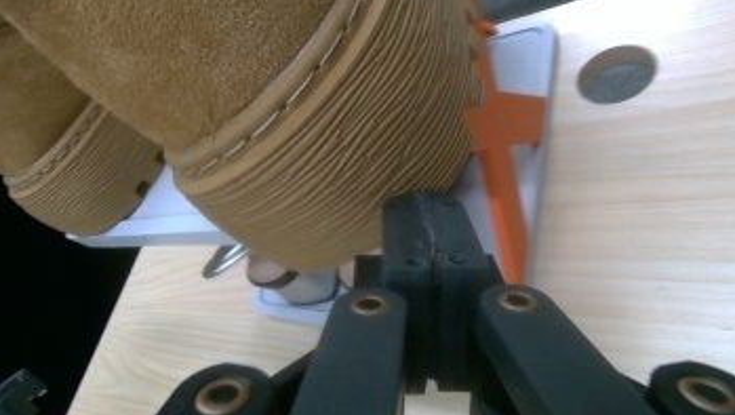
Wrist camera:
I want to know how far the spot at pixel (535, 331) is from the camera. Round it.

The depth is 7 cm.

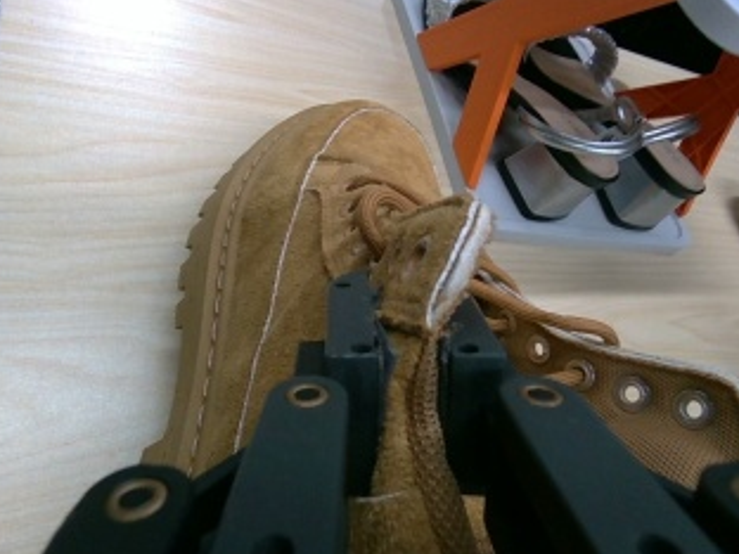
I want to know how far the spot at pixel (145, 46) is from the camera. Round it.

The depth is 29 cm.

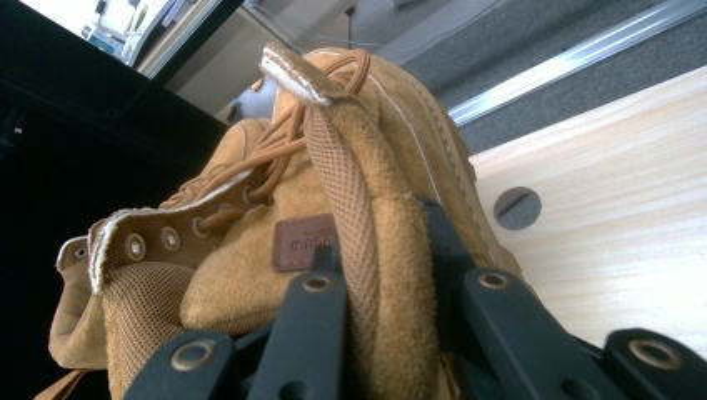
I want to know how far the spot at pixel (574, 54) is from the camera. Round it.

The depth is 109 cm.

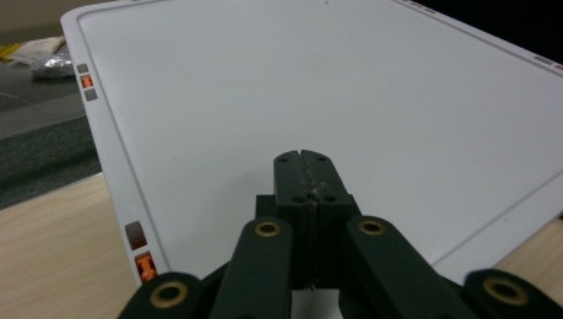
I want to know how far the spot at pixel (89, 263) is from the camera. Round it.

The depth is 26 cm.

